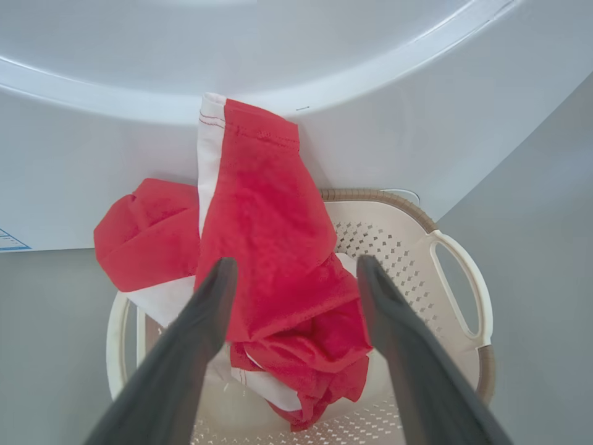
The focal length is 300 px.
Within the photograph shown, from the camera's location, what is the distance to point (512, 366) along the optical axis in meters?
0.397

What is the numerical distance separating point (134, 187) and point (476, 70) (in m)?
0.298

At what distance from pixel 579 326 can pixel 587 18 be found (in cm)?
46.1

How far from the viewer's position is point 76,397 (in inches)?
12.73

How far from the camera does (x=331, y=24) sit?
196mm

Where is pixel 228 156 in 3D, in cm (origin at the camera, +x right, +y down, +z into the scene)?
(-5.1, -5.0, 23.1)

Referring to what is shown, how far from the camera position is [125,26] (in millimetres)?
180

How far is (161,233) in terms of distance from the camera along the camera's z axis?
23.3cm

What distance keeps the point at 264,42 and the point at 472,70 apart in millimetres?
150

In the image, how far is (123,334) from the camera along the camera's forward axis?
21.4cm

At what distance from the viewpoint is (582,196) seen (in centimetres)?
57.9

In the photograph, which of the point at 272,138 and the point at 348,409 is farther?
the point at 348,409

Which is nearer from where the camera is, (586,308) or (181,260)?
(181,260)

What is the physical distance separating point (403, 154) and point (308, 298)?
0.167 meters

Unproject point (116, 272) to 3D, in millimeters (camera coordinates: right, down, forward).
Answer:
(-134, 37, 221)

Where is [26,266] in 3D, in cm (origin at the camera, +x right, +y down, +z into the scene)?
(-35.7, 5.8, 38.6)

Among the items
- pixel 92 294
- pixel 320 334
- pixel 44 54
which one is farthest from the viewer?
pixel 92 294

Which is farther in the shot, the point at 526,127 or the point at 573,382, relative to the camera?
the point at 573,382

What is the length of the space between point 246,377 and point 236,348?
0.131 feet

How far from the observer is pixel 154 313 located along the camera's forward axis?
227 millimetres

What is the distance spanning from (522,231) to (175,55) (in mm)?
587

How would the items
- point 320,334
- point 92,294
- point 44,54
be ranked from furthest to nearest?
1. point 92,294
2. point 320,334
3. point 44,54

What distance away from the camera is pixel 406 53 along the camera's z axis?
8.16 inches
